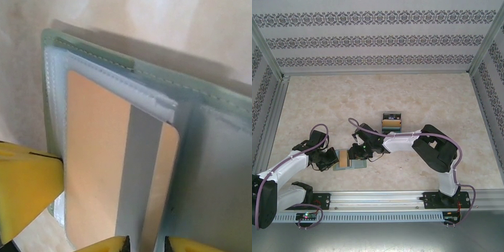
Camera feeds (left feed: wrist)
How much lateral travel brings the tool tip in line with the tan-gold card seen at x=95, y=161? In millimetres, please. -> Left: 19 millimetres.
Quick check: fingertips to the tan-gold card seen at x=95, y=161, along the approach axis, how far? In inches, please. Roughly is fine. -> About 1 inch.
